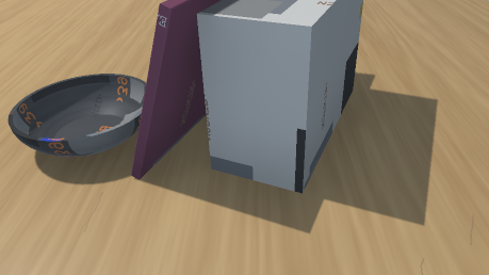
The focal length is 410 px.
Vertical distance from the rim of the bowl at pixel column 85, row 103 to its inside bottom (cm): 2.3
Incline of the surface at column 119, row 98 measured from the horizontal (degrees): 46
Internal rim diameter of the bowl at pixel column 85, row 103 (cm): 8.1
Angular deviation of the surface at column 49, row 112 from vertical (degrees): 43
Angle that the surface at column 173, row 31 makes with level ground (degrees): 71
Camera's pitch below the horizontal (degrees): 34
